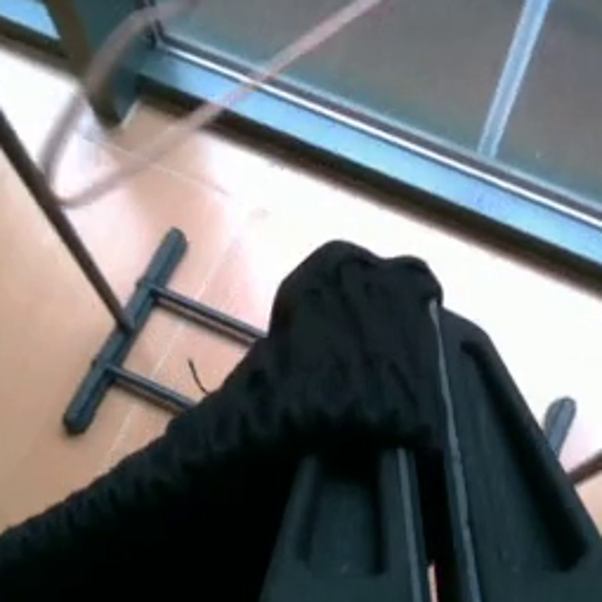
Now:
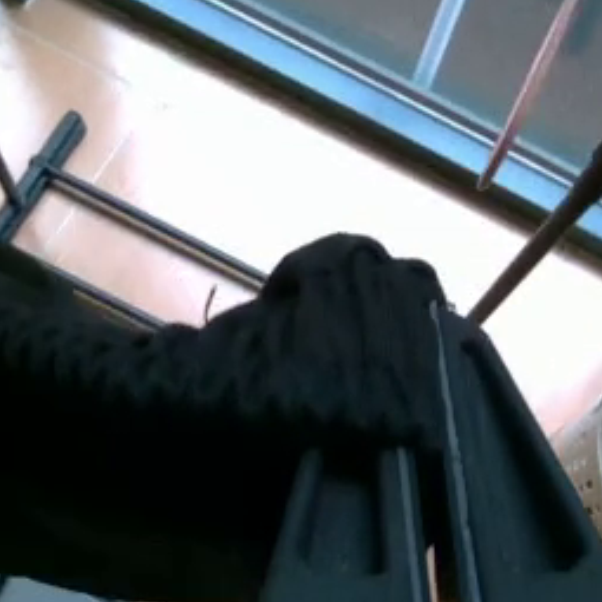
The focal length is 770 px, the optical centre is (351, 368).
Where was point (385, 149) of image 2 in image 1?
[488, 237]
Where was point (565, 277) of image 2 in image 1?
out of view
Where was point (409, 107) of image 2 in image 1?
[502, 189]
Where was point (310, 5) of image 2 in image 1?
[403, 103]
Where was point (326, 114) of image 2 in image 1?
[425, 206]
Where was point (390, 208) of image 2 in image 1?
[497, 299]
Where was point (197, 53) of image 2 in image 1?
[290, 156]
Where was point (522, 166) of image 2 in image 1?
out of view
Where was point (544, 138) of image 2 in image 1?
out of view
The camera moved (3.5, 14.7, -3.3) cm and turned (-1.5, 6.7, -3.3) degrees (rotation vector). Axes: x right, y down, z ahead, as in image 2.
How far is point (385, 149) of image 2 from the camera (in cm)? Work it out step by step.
Same point in image 1: (488, 237)
Lens distortion: small
Corrected for the turn = (488, 237) rotated by (1.5, -6.7, 3.3) degrees = (405, 224)
Parallax in y = 224 − 149 = 75 px
Pixels from centre = 224 − 368 = -144 px
Depth = (focal length × move down − pixels from centre × move ahead) / parallax = (770 × 14.7 − (-144) × (-3.3)) / 75 = (11319 − 475.2) / 75 = 10843.8 / 75 = 144.6 cm
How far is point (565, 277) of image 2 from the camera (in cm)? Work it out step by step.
Same point in image 1: out of view, so can't triangulate
Depth ≈ 145.5 cm
